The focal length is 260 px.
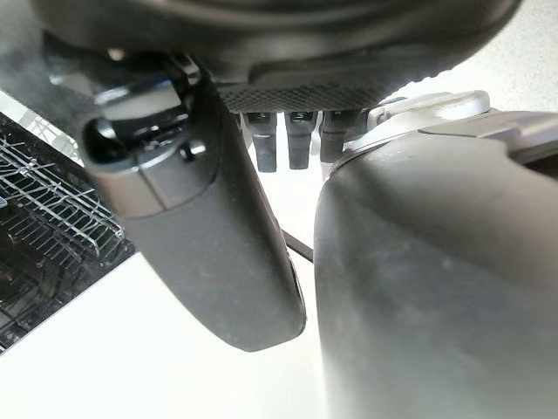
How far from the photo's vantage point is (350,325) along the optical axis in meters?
0.08

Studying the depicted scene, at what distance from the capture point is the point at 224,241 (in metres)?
0.06

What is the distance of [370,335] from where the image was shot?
76mm

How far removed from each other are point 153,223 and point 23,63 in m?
0.12

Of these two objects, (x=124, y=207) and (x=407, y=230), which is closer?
(x=124, y=207)

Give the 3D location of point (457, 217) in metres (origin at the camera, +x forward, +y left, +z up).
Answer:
(0.067, -0.045, 0.000)

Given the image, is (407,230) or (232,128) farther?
(407,230)

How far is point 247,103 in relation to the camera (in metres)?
0.07

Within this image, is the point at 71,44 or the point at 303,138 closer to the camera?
the point at 71,44

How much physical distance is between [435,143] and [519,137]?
0.080 feet

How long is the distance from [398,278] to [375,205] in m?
0.03

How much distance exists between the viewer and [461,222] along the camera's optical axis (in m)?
0.07

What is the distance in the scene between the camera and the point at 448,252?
0.07 metres

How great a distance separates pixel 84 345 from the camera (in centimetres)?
32.3

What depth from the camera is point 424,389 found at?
2.41 inches

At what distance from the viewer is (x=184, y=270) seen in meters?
0.06

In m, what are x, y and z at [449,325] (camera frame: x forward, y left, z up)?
(0.064, -0.042, -0.026)

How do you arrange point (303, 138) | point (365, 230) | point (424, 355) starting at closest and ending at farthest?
point (424, 355)
point (365, 230)
point (303, 138)

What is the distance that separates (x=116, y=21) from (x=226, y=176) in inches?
1.15

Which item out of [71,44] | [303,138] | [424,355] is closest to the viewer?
[71,44]

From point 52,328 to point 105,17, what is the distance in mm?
411

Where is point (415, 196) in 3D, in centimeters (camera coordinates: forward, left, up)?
(8.2, -4.2, 0.7)
